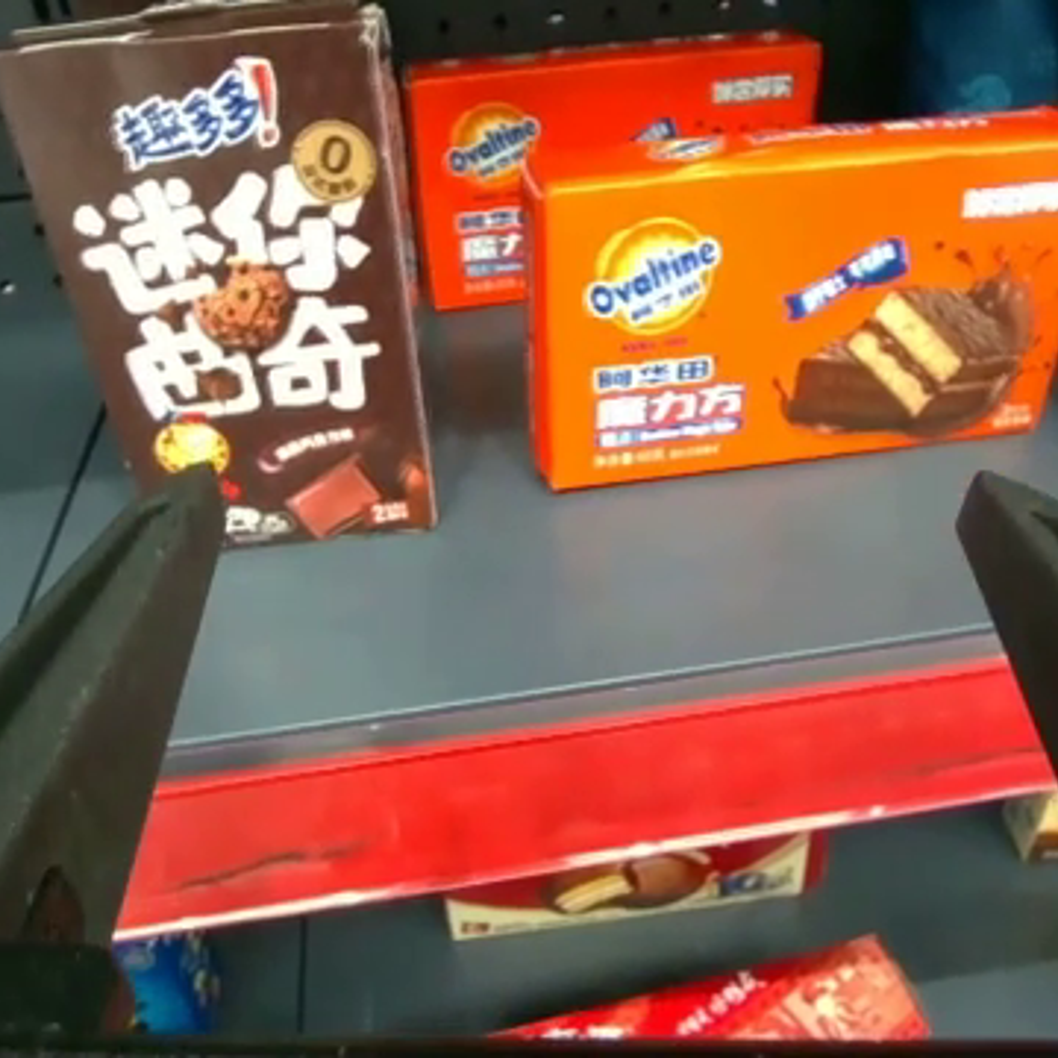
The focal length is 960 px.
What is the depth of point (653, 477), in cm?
31.5
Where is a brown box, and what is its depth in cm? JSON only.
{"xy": [198, 113], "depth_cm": 22.4}
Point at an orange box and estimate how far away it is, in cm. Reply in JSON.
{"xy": [806, 280], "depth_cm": 28.3}
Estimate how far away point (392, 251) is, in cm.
24.8
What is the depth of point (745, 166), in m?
0.26
